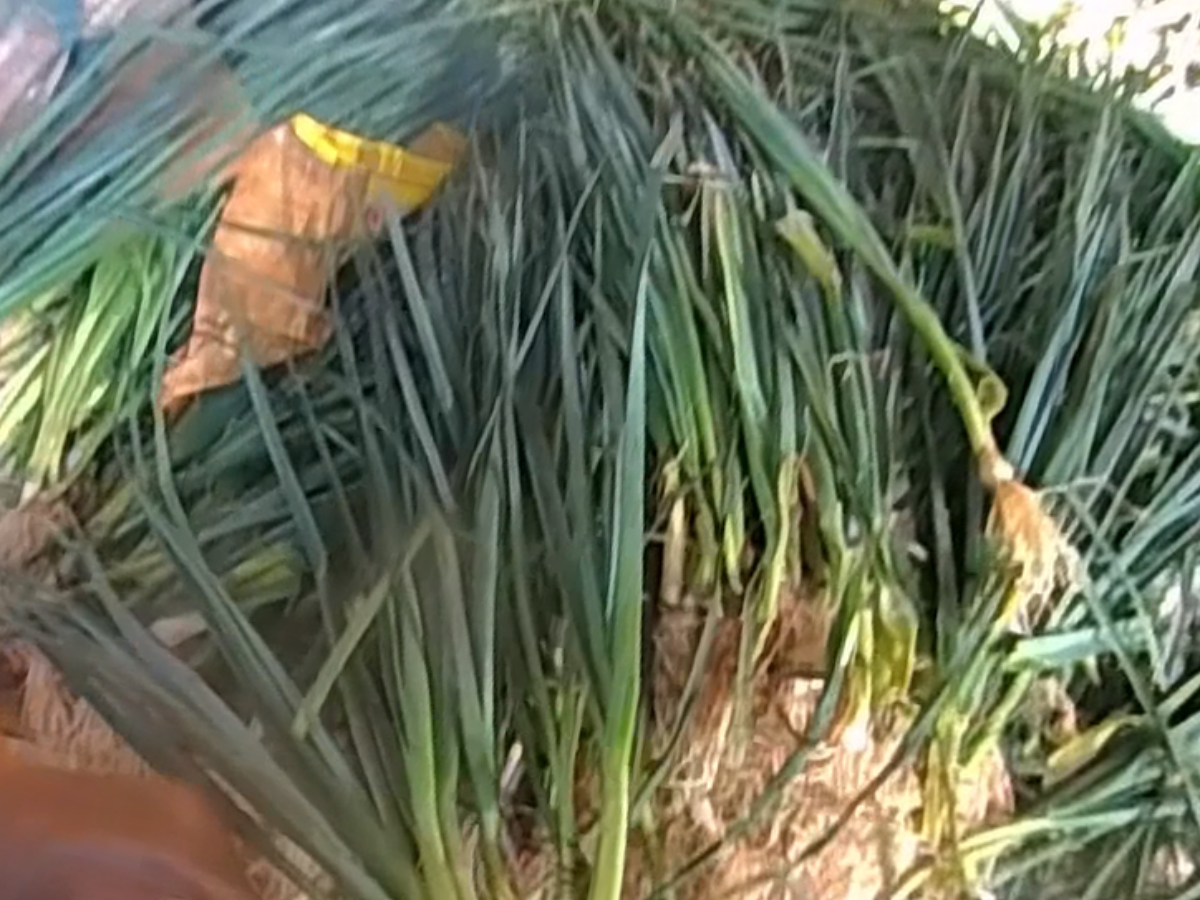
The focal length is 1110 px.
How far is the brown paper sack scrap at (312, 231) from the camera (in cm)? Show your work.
Edges: (162, 406), (462, 136)
Actual span ≈ 33.1 cm
Span in pixels = sqrt((462 - 162)^2 + (406 - 136)^2) = 404 px
Distance from the camera = focal length * actual span / span in pixels = 1110 * 33.1 / 404 = 90.9 cm
